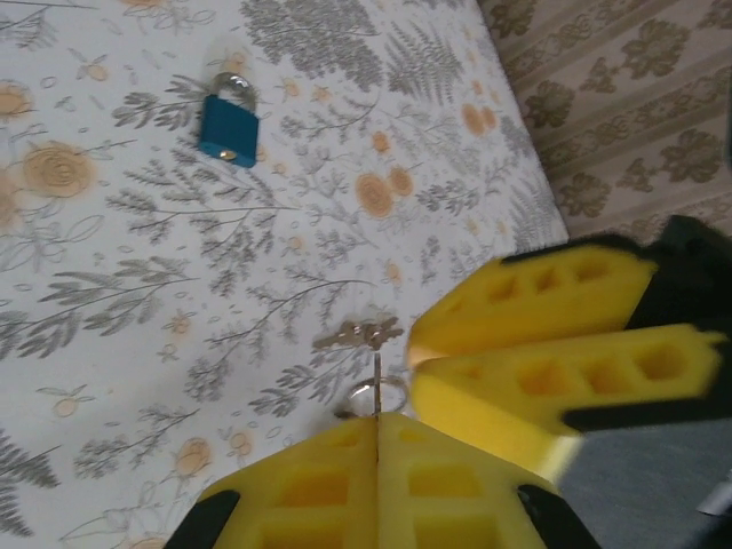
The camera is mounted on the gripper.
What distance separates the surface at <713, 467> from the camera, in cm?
8.4 centimeters
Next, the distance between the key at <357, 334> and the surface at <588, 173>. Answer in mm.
481 millimeters
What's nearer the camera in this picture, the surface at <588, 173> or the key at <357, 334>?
The key at <357, 334>
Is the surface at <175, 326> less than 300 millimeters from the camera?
Yes
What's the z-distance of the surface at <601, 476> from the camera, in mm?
87 millimeters
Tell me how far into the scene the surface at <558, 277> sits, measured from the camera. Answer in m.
0.123 meters
